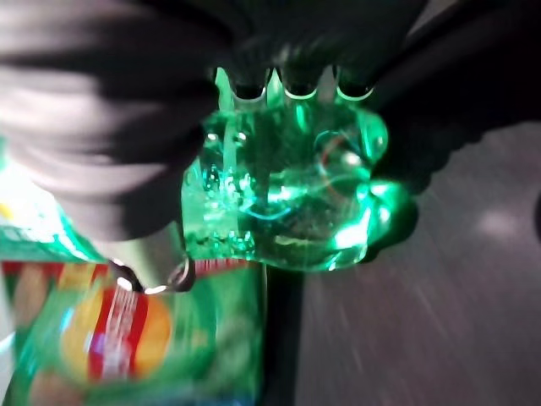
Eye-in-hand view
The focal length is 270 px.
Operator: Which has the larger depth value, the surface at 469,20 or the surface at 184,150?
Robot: Ranking the surface at 469,20 and the surface at 184,150 by depth, the farther comes out as the surface at 469,20.
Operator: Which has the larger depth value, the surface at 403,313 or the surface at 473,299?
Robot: Ranking the surface at 403,313 and the surface at 473,299 by depth, the farther comes out as the surface at 403,313.
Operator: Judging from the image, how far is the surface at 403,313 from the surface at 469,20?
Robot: The surface at 403,313 and the surface at 469,20 are 140 millimetres apart.
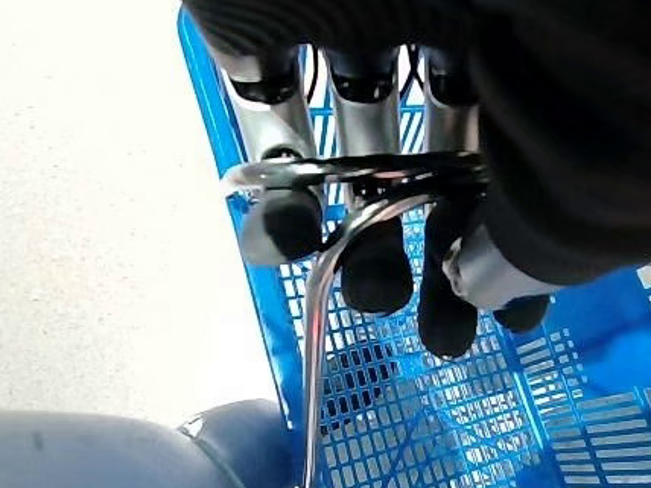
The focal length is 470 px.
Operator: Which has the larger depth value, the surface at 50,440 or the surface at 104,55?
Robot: Ranking the surface at 50,440 and the surface at 104,55 by depth, the farther comes out as the surface at 104,55.
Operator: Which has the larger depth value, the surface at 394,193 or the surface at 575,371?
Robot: Ranking the surface at 394,193 and the surface at 575,371 by depth, the farther comes out as the surface at 575,371.
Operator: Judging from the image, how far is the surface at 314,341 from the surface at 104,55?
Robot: The surface at 314,341 and the surface at 104,55 are 515 millimetres apart.
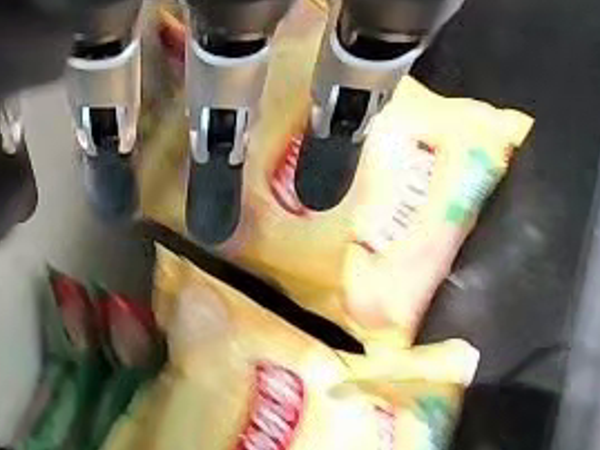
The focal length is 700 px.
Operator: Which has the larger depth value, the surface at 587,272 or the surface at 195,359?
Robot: Ranking the surface at 587,272 and the surface at 195,359 by depth, the farther comes out as the surface at 587,272.
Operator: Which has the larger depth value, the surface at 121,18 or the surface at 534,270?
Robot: Ranking the surface at 121,18 and the surface at 534,270 by depth, the farther comes out as the surface at 534,270.
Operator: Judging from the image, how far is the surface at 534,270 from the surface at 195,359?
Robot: The surface at 534,270 and the surface at 195,359 are 219 millimetres apart.
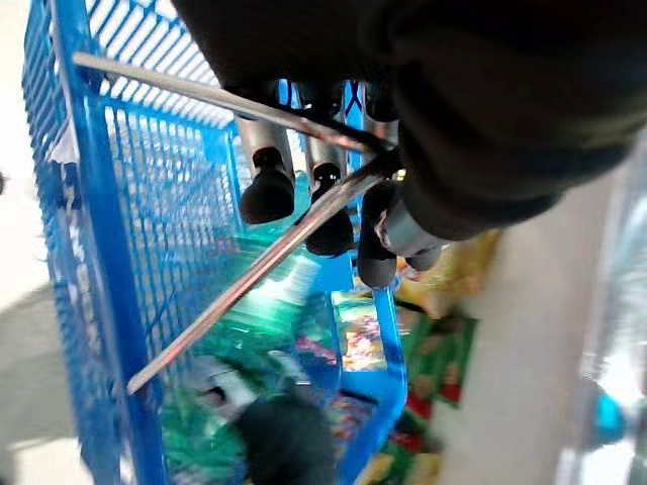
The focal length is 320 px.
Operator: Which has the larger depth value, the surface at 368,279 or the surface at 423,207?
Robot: Ranking the surface at 368,279 and the surface at 423,207 by depth, the farther comes out as the surface at 368,279.
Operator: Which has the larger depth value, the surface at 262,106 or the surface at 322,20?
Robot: Ranking the surface at 262,106 and the surface at 322,20 by depth, the farther comes out as the surface at 262,106.
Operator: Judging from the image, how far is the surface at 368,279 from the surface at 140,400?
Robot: The surface at 368,279 and the surface at 140,400 are 158 millimetres apart.
